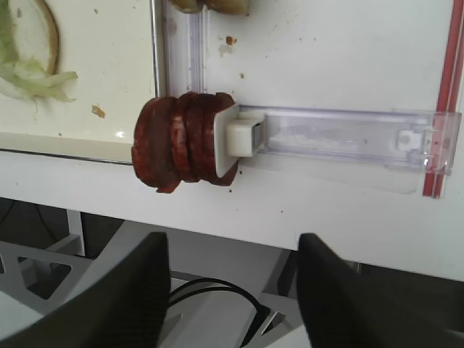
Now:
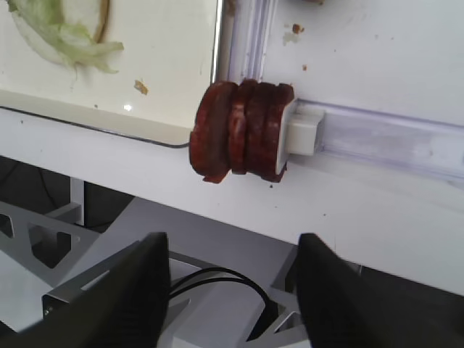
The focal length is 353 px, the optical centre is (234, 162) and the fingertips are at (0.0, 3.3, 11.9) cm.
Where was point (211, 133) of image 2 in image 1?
[152, 146]
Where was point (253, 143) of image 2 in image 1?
[195, 151]
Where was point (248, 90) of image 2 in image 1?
[186, 103]
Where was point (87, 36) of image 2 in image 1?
[41, 69]
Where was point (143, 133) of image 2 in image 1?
[104, 155]
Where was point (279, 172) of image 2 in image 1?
[222, 175]
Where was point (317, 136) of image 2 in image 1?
[254, 138]
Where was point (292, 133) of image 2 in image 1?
[230, 137]
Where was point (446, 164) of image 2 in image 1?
[381, 150]
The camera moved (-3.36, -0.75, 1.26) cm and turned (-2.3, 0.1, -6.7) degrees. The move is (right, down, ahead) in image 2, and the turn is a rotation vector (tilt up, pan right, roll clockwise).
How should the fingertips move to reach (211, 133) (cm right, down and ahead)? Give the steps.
In image 1: (152, 146)
Lens distortion: small
With the camera's turn undone = (152, 146) rotated by (2.3, -0.1, 6.7) degrees = (154, 122)
Shift in x = 154 - 211 = -57 px
Pixels from centre = 154 - 234 = -80 px
Depth = (focal length × move right - pixels from centre × move ahead) / shift = (353 × (-3.36) - (-80) × 1.26) / (-57) = (-1186.08 - (-100.8)) / (-57) = -1085.28 / (-57) = 19.0 cm
Right of the camera = (x - centre x) × depth / focal length = (211 - 234) × 19.0 / 353 = -1.2 cm
Down from the camera = (y - centre y) × depth / focal length = (133 - 162) × 19.0 / 353 = -1.6 cm
From the fingertips = (right, down, depth) - fingertips = (-1.2, -1.6, 19.0) - (0.0, 3.3, 11.9) = (-1.2, -4.9, 7.1) cm
Between the fingers? no
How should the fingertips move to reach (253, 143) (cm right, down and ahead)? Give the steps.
In image 1: (195, 151)
Lens distortion: small
With the camera's turn undone = (195, 151) rotated by (2.3, -0.1, 6.7) degrees = (197, 132)
Shift in x = 197 - 253 = -56 px
Pixels from centre = 197 - 234 = -37 px
Depth = (focal length × move right - pixels from centre × move ahead) / shift = (353 × (-3.36) - (-37) × 1.26) / (-56) = (-1186.08 - (-46.62)) / (-56) = -1139.46 / (-56) = 20.3 cm
Right of the camera = (x - centre x) × depth / focal length = (253 - 234) × 20.3 / 353 = 1.1 cm
Down from the camera = (y - centre y) × depth / focal length = (143 - 162) × 20.3 / 353 = -1.1 cm
From the fingertips = (right, down, depth) - fingertips = (1.1, -1.1, 20.3) - (0.0, 3.3, 11.9) = (1.1, -4.4, 8.4) cm
Between the fingers? no
